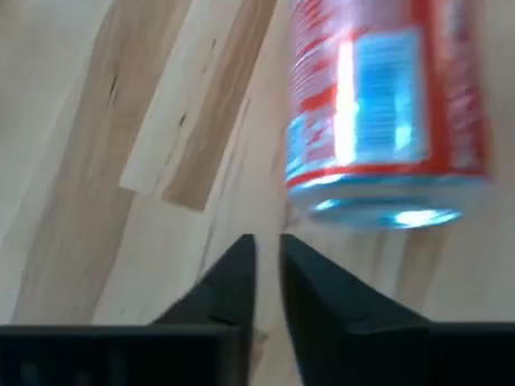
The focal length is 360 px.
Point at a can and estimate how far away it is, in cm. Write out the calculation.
Location: (390, 157)
Endpoints: (293, 106), (482, 106)
Size in the image = 482 − 293 = 189 px
True size ≈ 5.5 cm
Depth = focal length × true size / size in the image = 360 × 5.5 / 189 = 10.5 cm
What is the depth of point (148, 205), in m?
0.168
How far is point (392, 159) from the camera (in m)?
0.098
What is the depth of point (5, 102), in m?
0.188
